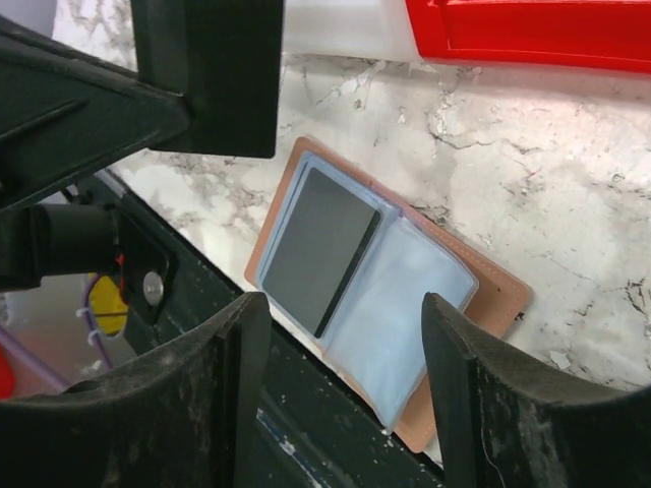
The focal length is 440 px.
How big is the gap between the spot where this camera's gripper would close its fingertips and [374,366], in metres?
0.088

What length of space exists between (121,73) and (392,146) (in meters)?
0.127

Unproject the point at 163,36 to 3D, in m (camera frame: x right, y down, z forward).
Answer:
(-0.059, -0.076, 0.167)

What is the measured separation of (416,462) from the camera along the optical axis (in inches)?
9.02

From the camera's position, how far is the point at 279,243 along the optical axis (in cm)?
27.1

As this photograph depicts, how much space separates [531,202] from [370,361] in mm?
110

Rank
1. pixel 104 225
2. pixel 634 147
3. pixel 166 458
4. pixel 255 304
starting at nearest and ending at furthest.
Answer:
pixel 166 458 → pixel 255 304 → pixel 634 147 → pixel 104 225

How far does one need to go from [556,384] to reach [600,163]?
0.134m

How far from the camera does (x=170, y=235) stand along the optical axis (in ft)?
1.229

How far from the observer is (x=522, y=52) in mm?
154

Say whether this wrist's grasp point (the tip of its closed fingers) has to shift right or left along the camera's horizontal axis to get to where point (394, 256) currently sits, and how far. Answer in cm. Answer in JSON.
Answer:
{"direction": "right", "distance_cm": 2.8}

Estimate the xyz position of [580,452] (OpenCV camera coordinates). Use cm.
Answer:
(2.8, 2.3, 4.5)

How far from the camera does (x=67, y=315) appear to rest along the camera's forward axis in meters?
0.516

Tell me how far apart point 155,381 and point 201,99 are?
0.132 metres

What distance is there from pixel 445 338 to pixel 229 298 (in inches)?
9.65

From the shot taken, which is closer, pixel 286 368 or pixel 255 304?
pixel 255 304

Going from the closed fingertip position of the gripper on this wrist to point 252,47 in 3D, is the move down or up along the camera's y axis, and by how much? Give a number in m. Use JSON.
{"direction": "up", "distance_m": 0.096}

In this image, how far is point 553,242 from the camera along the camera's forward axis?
18.0 cm

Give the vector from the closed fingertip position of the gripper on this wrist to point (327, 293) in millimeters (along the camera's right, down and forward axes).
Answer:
(-5, 8, 101)

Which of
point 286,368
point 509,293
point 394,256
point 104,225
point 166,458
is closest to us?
point 166,458

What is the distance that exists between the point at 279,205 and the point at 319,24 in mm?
109

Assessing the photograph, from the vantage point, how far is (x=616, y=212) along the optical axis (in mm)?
164

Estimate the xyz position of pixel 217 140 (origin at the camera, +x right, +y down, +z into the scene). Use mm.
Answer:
(-45, -43, 189)

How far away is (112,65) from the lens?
0.568 feet

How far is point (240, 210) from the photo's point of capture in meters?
0.315

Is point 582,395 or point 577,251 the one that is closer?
point 582,395
